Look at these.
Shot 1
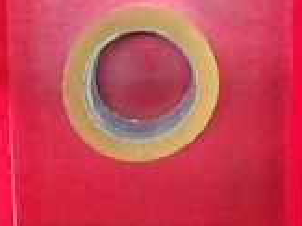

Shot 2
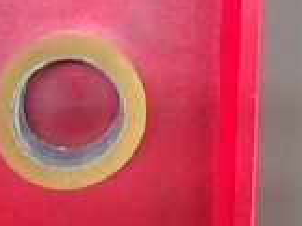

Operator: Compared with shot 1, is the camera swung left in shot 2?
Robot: No
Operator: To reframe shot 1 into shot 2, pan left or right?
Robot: Right
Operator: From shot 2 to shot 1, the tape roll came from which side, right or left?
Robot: Left
